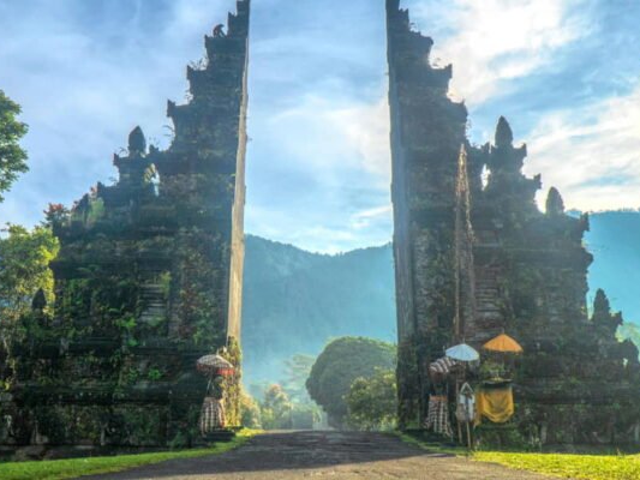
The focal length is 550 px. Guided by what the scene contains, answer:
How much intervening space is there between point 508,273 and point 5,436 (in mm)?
19281

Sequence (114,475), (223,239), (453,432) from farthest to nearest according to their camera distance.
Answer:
(223,239) > (453,432) > (114,475)

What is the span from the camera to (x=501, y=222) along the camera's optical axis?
23.7 meters

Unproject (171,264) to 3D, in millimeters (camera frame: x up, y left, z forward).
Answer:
(-1058, 6406, 23938)

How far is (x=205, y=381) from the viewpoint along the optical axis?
784 inches

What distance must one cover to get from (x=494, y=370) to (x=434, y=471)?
9842 millimetres

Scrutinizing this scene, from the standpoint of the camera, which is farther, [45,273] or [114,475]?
[45,273]

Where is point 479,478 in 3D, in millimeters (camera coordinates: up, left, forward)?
(-3920, -2628, 9087)

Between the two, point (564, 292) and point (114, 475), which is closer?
point (114, 475)

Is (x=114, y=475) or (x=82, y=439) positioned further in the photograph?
(x=82, y=439)

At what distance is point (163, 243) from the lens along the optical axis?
24491 millimetres

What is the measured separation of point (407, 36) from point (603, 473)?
947 inches

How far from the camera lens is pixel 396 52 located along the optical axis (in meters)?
28.1

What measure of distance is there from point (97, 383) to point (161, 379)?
2.30 meters

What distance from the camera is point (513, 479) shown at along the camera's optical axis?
880 centimetres

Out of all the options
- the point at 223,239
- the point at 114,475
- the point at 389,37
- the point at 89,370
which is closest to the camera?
the point at 114,475

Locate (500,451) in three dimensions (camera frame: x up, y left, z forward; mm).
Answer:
(-5731, -4873, 14935)

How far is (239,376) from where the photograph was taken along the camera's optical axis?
25.7 meters

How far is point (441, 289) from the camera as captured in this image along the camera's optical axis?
22.8m

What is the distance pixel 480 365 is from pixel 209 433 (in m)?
9.65

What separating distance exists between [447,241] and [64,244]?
1665 centimetres

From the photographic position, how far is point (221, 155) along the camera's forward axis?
1041 inches

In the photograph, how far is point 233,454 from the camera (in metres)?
14.1
